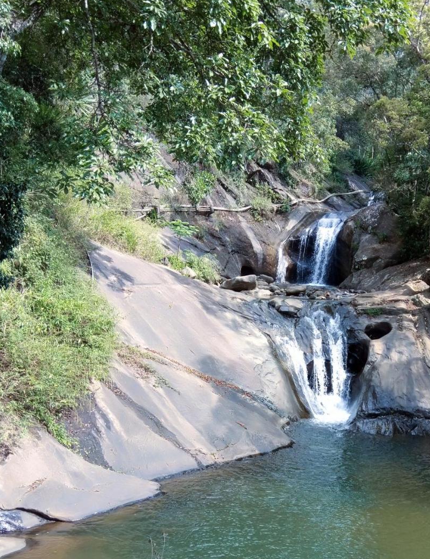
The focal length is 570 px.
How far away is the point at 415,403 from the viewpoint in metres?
13.8

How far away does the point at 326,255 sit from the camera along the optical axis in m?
26.3

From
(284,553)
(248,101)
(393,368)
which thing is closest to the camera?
(284,553)

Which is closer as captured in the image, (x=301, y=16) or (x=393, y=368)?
(x=301, y=16)

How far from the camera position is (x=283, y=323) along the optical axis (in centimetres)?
1644

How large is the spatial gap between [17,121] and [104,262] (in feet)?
12.6

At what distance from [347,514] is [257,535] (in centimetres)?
167

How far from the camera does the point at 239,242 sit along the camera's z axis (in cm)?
2504

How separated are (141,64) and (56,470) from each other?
20.8ft

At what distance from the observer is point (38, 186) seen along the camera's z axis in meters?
11.8

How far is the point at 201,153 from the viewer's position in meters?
9.21

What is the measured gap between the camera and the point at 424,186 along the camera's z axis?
69.6 feet

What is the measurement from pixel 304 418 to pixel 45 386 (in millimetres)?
7192

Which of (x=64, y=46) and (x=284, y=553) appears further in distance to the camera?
(x=64, y=46)

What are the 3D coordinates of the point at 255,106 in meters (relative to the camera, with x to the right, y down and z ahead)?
(0.67, -2.82, 9.24)

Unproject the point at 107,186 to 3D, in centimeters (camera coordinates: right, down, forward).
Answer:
(-145, -126, 764)

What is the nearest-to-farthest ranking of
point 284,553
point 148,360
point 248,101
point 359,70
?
point 284,553 < point 248,101 < point 148,360 < point 359,70

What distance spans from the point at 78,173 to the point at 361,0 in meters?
5.52

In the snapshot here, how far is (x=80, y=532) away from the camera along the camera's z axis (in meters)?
7.58

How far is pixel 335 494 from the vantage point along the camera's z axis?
949cm

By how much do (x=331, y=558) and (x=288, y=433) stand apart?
5.29 meters

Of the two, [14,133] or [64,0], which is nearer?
[64,0]

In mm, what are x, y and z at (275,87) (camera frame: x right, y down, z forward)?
(924, -2929, 8627)
